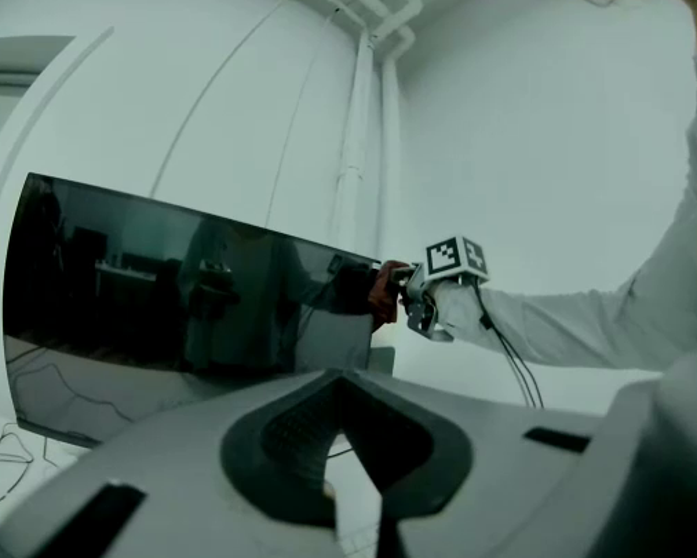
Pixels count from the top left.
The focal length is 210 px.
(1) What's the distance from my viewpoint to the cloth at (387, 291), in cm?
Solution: ~40.1 cm
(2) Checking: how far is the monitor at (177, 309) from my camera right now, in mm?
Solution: ~213 mm
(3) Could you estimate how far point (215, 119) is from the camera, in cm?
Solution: ~43.5 cm
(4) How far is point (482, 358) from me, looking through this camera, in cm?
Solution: ~57.2 cm
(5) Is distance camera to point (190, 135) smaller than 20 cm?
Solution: nope
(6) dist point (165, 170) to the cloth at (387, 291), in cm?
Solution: ~59.7 cm
